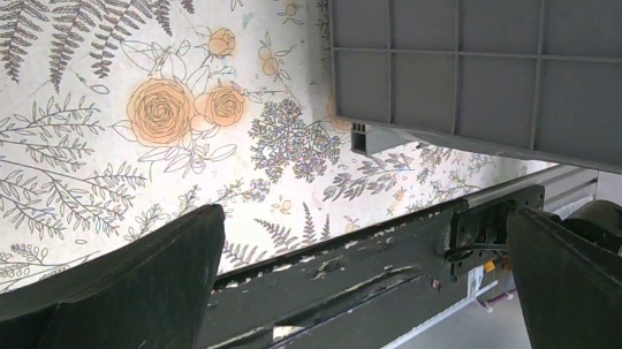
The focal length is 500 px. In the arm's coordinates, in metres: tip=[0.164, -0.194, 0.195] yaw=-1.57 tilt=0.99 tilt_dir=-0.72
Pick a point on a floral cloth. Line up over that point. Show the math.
Floral cloth: pixel (107, 98)
Where the gripper would land: (130, 139)
Gap right in the picture ≈ -0.011 m
Gap up in the picture ≈ 0.024 m
Picture right, in the arm's axes = (cos(yaw), sin(yaw)) = (cos(-1.57), sin(-1.57)) = (0.001, -1.000)
Picture up, in the arm's axes = (-sin(yaw), cos(yaw)) = (1.000, 0.001)
Move = gap right * picture right + gap up * picture up = -0.011 * (0.001, -1.000) + 0.024 * (1.000, 0.001) = (0.024, 0.011) m
Target = tip + move = (0.164, -0.194) + (0.024, 0.011) = (0.188, -0.183) m
Distance to move = sqrt(0.024^2 + 0.011^2) = 0.026 m
Already lined up (within 0.02 m)? 0.026 >= 0.02, so no
